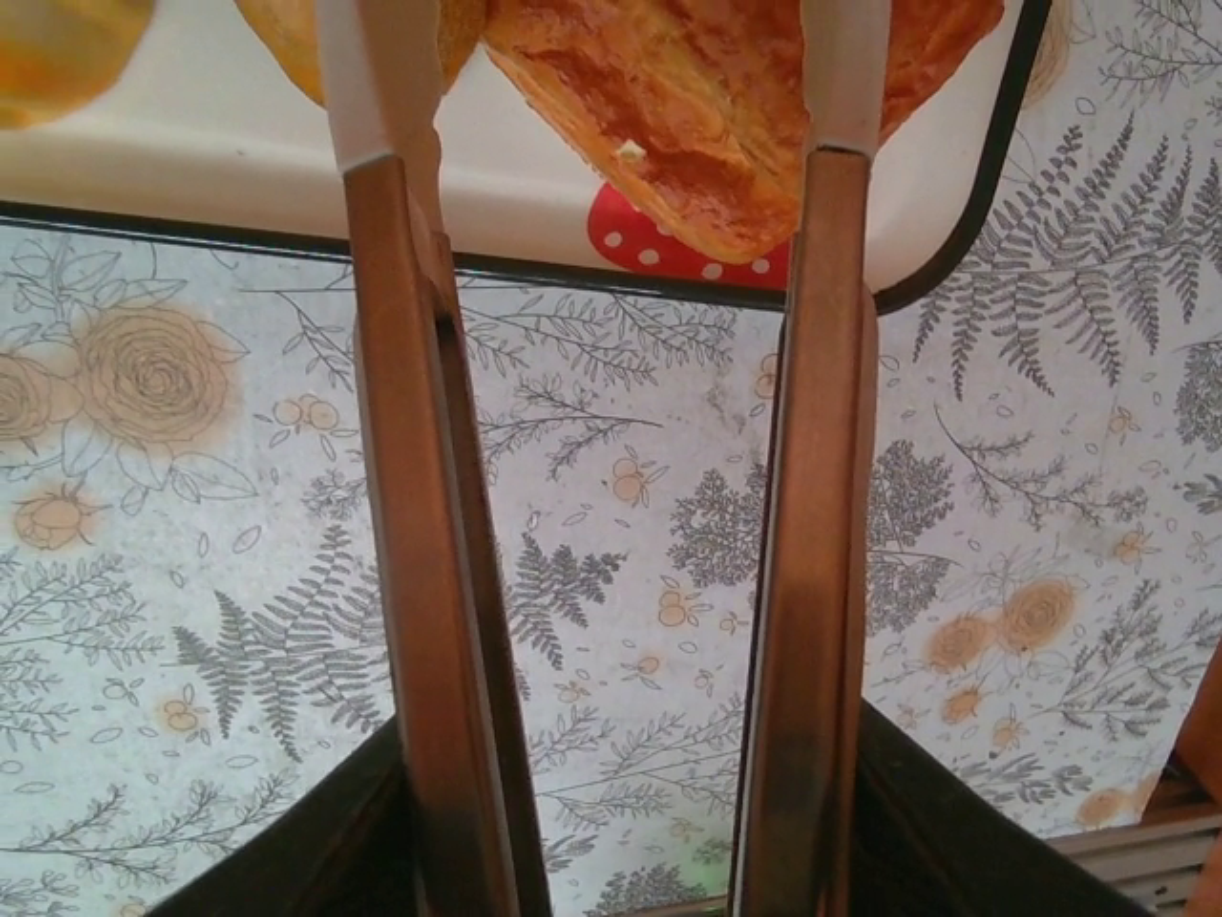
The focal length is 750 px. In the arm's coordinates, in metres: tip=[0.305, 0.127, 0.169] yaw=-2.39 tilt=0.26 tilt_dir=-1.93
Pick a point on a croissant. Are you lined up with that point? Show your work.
Croissant: at (711, 138)
Where the gripper would land: (509, 398)
Gap right in the image ≈ 0.056 m
Gap up in the image ≈ 0.076 m
Image right, in the arm's axes = (cos(yaw), sin(yaw)) = (cos(-2.39), sin(-2.39)) = (-0.731, -0.683)
Image up, in the arm's axes = (-sin(yaw), cos(yaw)) = (0.683, -0.731)
Move = gap right · image right + gap up · image up = 0.056 · (-0.731, -0.683) + 0.076 · (0.683, -0.731) = (0.011, -0.094) m
Target = tip + move = (0.305, 0.127) + (0.011, -0.094) = (0.316, 0.033) m
Distance to move = √(0.011² + (-0.094)²) = 0.095 m
Lined up (within 0.02 m)? 0.095 ≥ 0.02, so no
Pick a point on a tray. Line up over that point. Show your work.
Tray: at (193, 172)
Where the gripper would land: (509, 398)
Gap right in the image ≈ -0.080 m
Gap up in the image ≈ 0.071 m
Image right, in the arm's axes = (cos(yaw), sin(yaw)) = (cos(-2.39), sin(-2.39)) = (-0.731, -0.683)
Image up, in the arm's axes = (-sin(yaw), cos(yaw)) = (0.683, -0.731)
Move = gap right · image right + gap up · image up = -0.080 · (-0.731, -0.683) + 0.071 · (0.683, -0.731) = (0.107, 0.003) m
Target = tip + move = (0.305, 0.127) + (0.107, 0.003) = (0.412, 0.130) m
Distance to move = √(0.107² + 0.003²) = 0.107 m
Lined up already (within 0.02 m)? 0.107 ≥ 0.02, so no
